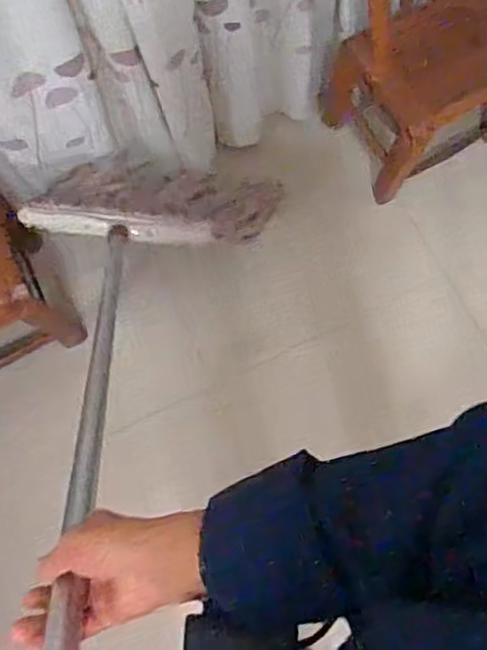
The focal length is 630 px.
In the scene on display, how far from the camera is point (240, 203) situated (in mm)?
1490

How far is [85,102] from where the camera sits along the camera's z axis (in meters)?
1.255

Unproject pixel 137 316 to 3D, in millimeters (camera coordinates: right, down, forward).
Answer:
(-218, -23, 1365)

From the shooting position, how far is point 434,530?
1.076ft

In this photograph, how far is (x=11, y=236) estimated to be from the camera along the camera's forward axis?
1.434 meters

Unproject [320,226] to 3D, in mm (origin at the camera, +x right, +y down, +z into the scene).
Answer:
(208, -265, 1657)

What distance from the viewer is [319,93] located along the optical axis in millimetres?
1586

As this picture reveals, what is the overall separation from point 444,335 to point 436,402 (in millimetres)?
172

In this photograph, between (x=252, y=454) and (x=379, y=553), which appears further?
(x=252, y=454)

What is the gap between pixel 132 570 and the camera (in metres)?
0.455

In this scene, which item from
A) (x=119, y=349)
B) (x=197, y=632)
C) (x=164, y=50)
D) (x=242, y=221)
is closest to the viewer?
(x=197, y=632)

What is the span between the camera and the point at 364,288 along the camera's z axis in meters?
1.666

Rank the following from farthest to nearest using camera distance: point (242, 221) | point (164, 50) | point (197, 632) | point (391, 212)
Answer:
point (391, 212)
point (242, 221)
point (164, 50)
point (197, 632)

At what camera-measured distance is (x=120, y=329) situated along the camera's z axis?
1.352 m

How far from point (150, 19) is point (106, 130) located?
35.5 centimetres

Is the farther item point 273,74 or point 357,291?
point 357,291

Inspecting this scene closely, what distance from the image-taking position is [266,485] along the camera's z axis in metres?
0.418

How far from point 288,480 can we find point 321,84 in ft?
4.453

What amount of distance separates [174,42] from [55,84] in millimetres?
242

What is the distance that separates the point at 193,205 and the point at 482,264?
77.6cm

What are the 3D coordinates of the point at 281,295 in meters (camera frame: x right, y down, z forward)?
(0.103, -0.080, 1.652)

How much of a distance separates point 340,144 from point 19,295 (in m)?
0.895

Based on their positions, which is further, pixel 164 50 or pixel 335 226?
pixel 335 226
